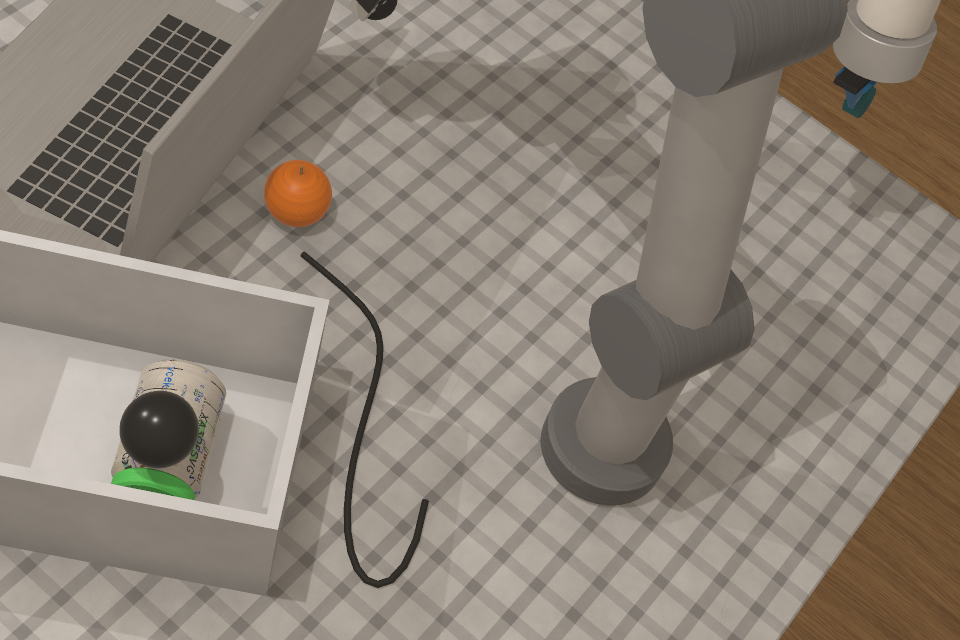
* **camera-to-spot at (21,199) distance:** 48 inches
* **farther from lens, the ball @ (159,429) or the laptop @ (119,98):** the laptop
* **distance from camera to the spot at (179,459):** 40 inches
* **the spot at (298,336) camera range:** 44 inches
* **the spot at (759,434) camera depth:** 49 inches
